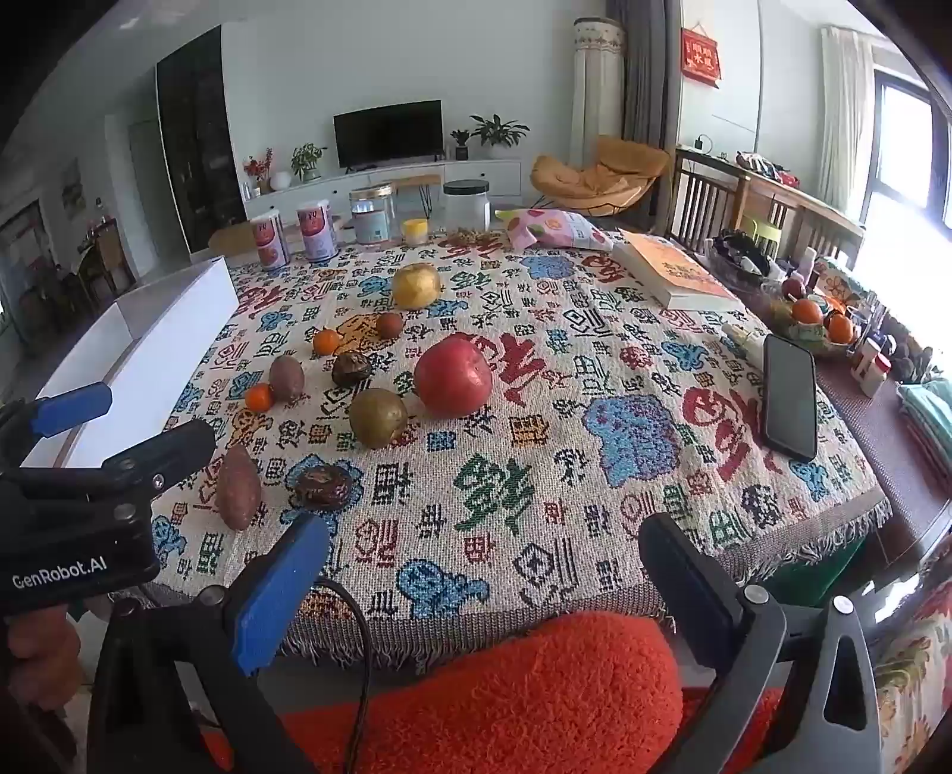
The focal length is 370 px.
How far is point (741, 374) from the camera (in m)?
0.363
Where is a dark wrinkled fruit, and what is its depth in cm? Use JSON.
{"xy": [322, 487], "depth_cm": 24.7}
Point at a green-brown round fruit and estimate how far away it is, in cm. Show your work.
Location: (378, 412)
Edges: (355, 436), (397, 395)
Apparent size = √((397 − 355)² + (436 − 395)²) = 59 px
True size ≈ 4.8 cm
Depth = focal length × true size / apparent size = 370 × 4.8 / 59 = 30.1 cm
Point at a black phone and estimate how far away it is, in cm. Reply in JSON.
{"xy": [788, 415], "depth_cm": 29.1}
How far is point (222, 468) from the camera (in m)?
0.245
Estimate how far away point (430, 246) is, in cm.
64.0
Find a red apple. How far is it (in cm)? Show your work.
Location: (451, 374)
Edges: (431, 347), (474, 411)
Apparent size = √((474 − 431)² + (411 − 347)²) = 77 px
True size ≈ 6.4 cm
Depth = focal length × true size / apparent size = 370 × 6.4 / 77 = 30.8 cm
